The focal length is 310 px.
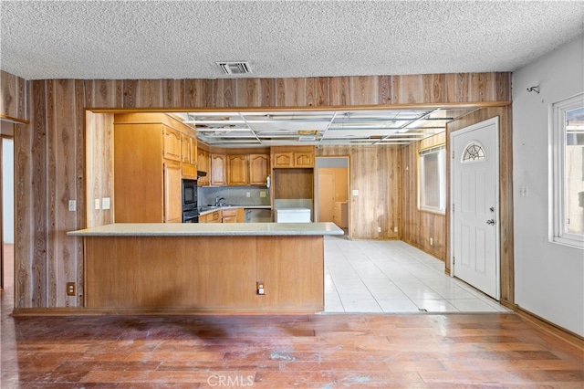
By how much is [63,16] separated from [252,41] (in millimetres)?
1236

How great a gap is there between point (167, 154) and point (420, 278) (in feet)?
12.6

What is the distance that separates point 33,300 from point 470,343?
4162mm

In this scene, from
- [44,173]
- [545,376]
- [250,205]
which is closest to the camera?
[545,376]

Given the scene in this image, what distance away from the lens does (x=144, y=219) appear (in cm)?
397

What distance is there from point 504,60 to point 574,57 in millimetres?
494

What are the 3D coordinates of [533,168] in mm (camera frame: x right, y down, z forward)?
(2245, -242, 2871)

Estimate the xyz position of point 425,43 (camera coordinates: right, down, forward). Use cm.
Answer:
(105, -118, 242)

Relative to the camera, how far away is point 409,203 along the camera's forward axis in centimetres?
691

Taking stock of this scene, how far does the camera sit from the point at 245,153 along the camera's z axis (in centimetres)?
736

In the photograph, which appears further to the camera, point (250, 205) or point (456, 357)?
point (250, 205)

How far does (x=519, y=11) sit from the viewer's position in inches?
78.5

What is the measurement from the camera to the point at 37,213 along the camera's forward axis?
125 inches

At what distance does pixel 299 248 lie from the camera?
125 inches

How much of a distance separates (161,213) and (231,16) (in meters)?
2.74

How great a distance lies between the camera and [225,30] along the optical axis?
2201mm

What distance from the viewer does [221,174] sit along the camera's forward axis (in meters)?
7.23

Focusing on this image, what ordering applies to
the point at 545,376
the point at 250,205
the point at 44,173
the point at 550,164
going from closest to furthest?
the point at 545,376
the point at 550,164
the point at 44,173
the point at 250,205

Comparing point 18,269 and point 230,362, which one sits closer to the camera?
point 230,362

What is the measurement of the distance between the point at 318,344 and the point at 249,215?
17.4ft

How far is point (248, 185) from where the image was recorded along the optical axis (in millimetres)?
7383

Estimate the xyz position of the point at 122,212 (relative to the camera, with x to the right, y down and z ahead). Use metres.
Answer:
(-2.19, 0.23, 3.99)
